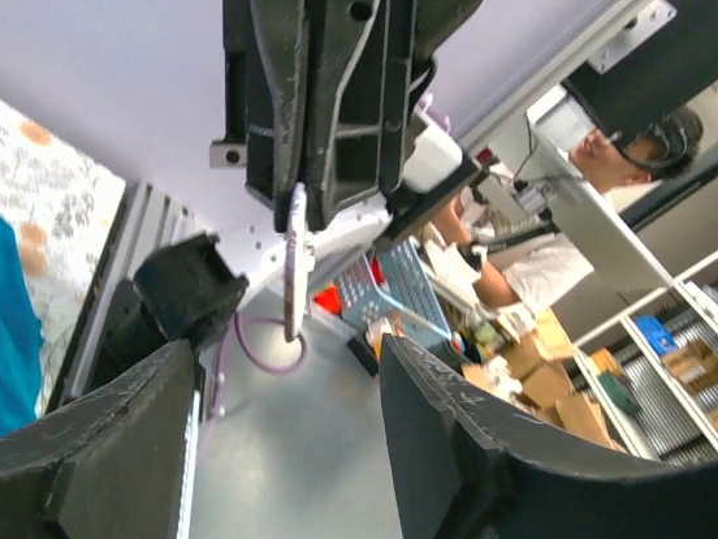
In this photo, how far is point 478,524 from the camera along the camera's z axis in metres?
0.073

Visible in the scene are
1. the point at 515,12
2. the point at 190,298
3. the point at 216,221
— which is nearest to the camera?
the point at 190,298

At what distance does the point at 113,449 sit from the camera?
7.9 cm

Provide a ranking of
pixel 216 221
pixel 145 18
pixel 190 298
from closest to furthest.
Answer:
pixel 190 298 → pixel 145 18 → pixel 216 221

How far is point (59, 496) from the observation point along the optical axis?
0.061m

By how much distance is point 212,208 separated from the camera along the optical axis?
802mm

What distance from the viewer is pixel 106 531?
0.077 metres

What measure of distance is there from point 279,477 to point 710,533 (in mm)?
583

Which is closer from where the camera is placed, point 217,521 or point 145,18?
point 217,521

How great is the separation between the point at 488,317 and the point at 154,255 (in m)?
1.325

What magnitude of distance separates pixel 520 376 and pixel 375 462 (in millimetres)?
2854

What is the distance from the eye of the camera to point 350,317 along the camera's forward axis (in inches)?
36.92

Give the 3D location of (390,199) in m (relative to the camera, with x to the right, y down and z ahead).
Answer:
(0.030, -0.070, 0.573)

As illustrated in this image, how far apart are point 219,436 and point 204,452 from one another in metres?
0.029

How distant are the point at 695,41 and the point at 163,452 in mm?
908

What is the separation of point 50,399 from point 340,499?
1.119 ft

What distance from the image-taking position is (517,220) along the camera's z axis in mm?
964

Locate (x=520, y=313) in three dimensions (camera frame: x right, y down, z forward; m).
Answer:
(0.473, 0.130, 1.717)

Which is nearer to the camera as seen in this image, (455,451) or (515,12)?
(455,451)

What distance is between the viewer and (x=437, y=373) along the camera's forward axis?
0.113 m

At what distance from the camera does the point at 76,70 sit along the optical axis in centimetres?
65.1

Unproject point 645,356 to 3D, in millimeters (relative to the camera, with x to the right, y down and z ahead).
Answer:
(1999, 610, 4148)

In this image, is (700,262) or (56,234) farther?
(700,262)
